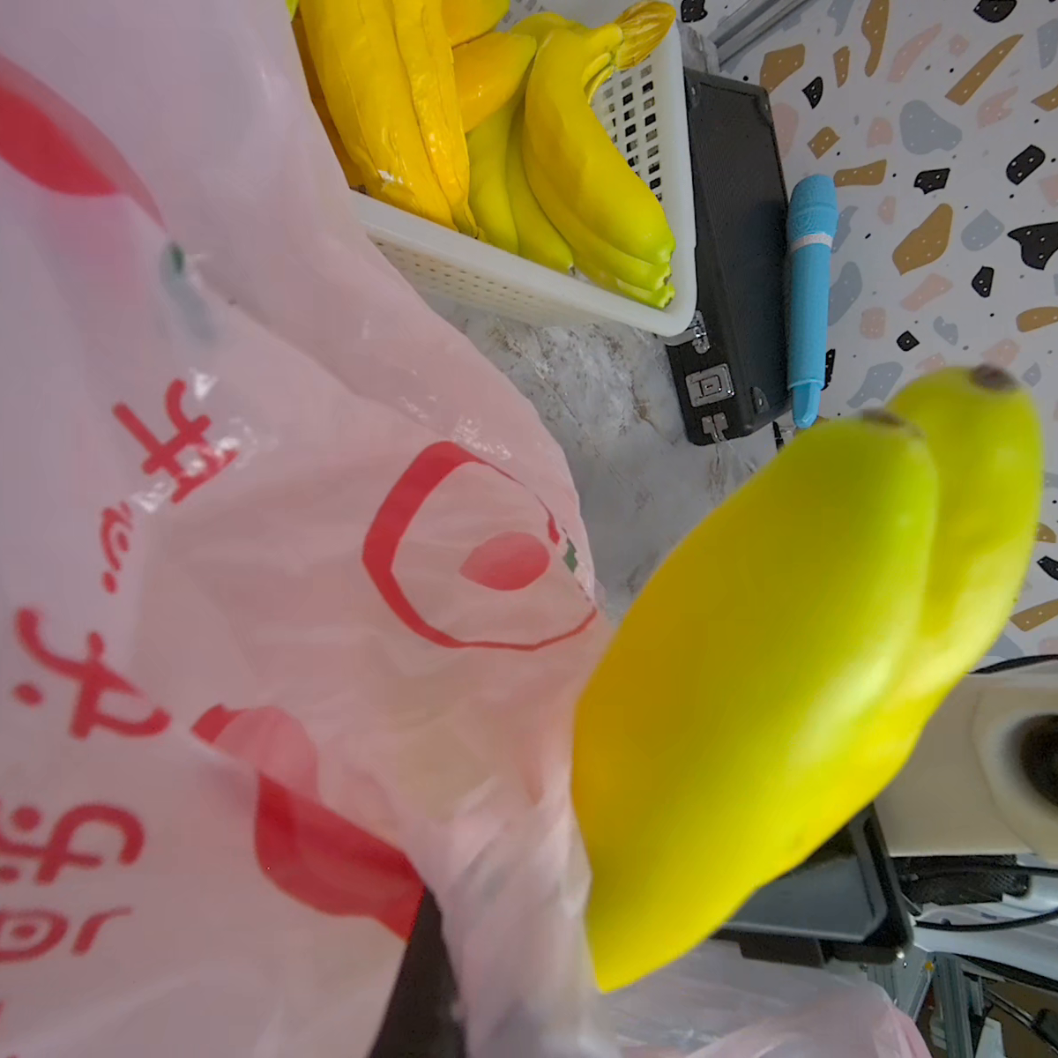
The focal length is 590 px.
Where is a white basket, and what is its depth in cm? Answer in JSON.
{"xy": [450, 262], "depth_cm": 26.6}
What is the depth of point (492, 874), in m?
0.078
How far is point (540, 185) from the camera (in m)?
0.373
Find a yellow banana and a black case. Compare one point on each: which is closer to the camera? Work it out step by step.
Yellow banana: at (491, 63), depth ≈ 33.6 cm
Black case: at (732, 350), depth ≈ 52.2 cm
Comparison: 33.6 < 52.2
Closer to the camera: yellow banana
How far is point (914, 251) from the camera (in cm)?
62.5
